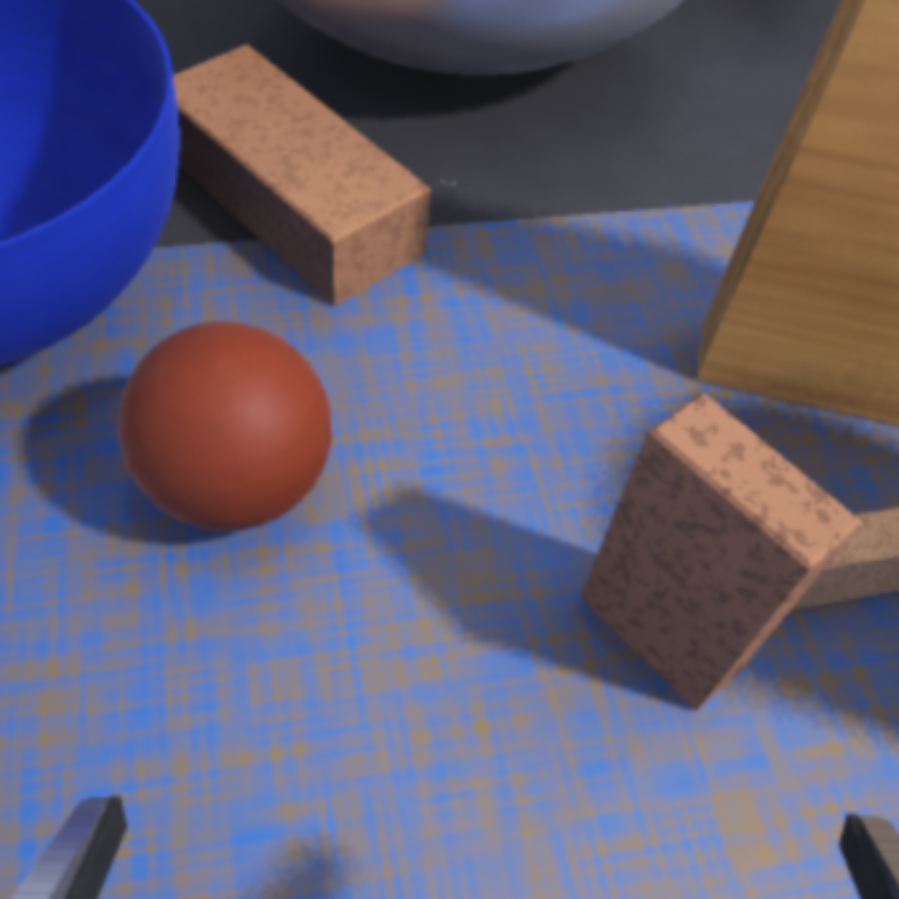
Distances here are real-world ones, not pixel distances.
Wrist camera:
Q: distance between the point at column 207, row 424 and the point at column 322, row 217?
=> 8 cm
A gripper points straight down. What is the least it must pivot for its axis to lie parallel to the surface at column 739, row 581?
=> 0°
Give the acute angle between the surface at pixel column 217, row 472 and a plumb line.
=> 28°
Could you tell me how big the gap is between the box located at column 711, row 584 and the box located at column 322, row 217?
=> 10 cm
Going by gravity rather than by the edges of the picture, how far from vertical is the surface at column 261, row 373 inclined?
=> 66°
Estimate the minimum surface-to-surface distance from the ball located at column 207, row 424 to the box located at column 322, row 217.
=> 4 cm
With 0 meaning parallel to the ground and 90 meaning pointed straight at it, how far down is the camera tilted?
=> 53°
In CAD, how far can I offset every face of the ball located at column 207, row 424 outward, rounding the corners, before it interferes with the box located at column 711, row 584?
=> 6 cm
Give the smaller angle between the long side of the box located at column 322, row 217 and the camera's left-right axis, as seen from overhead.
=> 47°
